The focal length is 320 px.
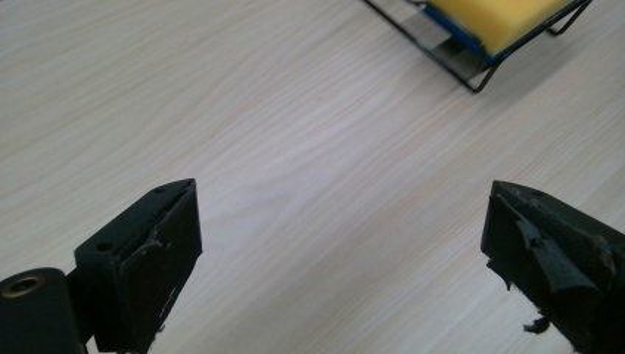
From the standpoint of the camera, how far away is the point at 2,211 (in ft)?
0.775

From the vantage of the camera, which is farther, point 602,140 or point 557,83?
point 557,83

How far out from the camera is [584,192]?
0.226 metres

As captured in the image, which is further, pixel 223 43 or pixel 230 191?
pixel 223 43

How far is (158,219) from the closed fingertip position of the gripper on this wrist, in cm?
6.0

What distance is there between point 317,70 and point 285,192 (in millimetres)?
117

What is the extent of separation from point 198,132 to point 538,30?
26.6 cm

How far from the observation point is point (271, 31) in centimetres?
30.1

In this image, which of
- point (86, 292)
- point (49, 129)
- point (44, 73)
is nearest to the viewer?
point (86, 292)

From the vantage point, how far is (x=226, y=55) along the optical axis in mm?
291

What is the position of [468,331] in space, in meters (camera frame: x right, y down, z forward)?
(0.095, 0.094, 0.194)

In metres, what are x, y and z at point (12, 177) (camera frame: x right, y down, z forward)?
(-0.233, 0.000, 0.247)

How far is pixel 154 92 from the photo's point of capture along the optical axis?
27.7 centimetres

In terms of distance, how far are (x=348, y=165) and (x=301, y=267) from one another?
8.2 cm

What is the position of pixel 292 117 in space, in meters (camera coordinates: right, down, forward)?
(-0.016, -0.049, 0.261)

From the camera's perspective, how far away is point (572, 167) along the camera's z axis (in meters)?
0.234

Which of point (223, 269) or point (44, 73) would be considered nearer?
point (223, 269)

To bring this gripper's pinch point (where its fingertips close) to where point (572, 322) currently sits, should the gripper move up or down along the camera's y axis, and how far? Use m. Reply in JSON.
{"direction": "down", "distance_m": 0.022}

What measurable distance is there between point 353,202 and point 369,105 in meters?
0.086

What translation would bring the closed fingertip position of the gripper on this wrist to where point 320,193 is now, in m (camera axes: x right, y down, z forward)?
(-0.004, 0.005, 0.120)

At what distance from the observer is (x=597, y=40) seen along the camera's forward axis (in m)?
0.283

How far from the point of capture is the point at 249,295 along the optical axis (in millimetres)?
207

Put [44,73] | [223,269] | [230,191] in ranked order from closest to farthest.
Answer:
[223,269]
[230,191]
[44,73]

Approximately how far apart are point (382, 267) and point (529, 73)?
213 mm

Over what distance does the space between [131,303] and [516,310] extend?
220mm

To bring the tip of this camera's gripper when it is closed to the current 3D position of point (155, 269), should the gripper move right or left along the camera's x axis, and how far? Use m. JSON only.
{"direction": "left", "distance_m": 0.044}

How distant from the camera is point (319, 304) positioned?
203mm
